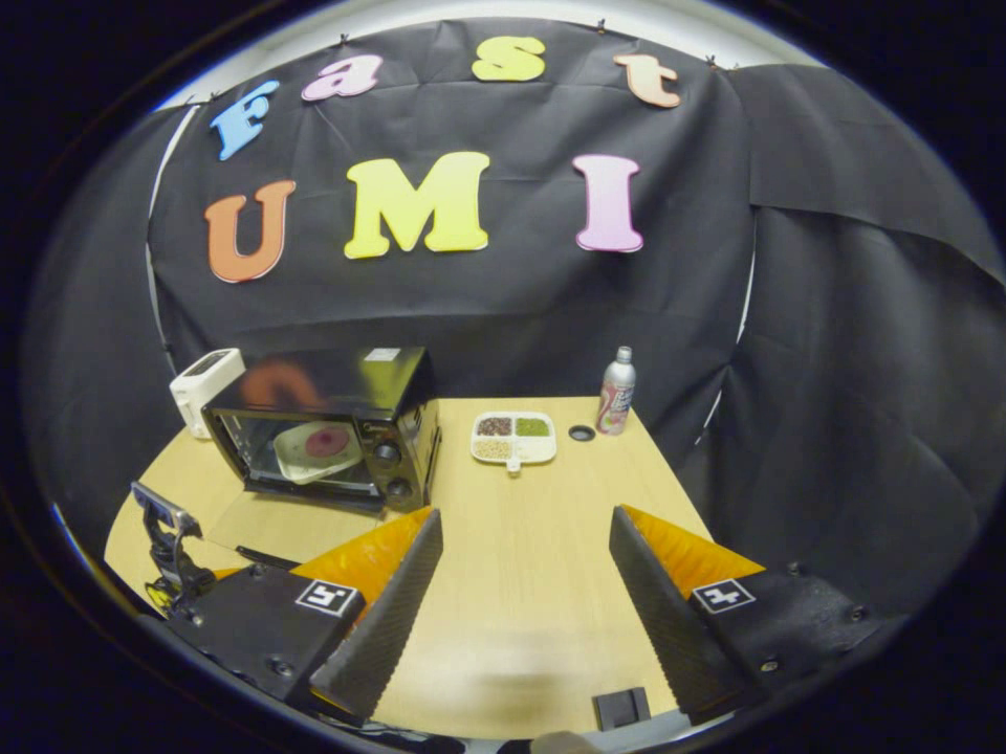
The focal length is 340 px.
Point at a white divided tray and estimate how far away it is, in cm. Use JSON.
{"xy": [510, 448], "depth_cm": 58.4}
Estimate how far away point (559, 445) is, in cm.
61.4
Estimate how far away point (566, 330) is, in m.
0.79
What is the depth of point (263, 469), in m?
0.43
